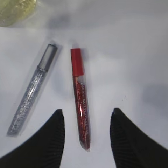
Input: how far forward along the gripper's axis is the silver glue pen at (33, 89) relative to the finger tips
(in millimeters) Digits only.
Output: 83
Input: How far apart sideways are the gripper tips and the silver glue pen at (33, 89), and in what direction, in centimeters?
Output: 6.2 to the left
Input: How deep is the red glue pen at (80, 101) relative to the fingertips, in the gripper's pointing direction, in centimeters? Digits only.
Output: 7.5
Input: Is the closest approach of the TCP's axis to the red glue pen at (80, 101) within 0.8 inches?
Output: No.
